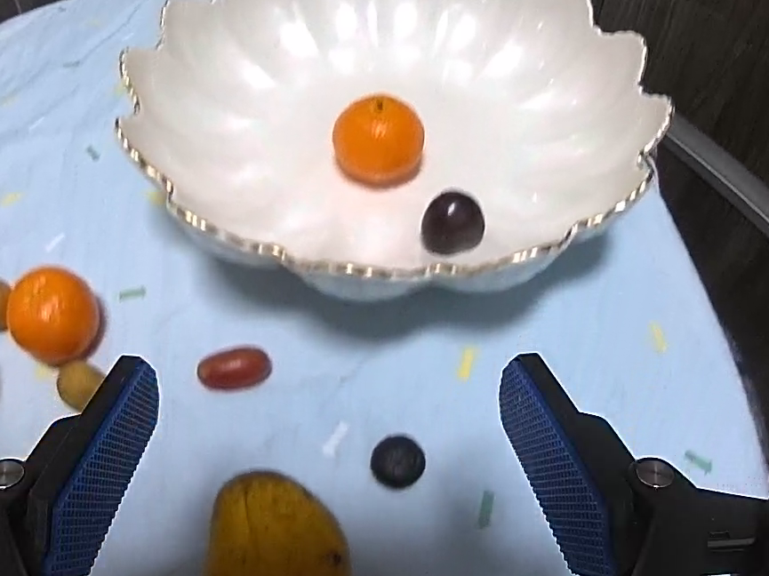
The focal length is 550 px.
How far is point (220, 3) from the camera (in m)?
0.331
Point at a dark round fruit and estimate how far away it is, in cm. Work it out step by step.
Location: (451, 225)
Edges: (421, 222), (484, 222)
Apparent span = 484 - 421 = 63 px
Actual span: about 2.9 cm
Distance = focal length * actual span / apparent span = 550 * 2.9 / 63 = 25.3 cm
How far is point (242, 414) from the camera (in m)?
0.214
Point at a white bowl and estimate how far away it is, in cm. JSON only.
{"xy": [534, 109], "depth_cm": 31.3}
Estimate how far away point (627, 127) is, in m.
0.247
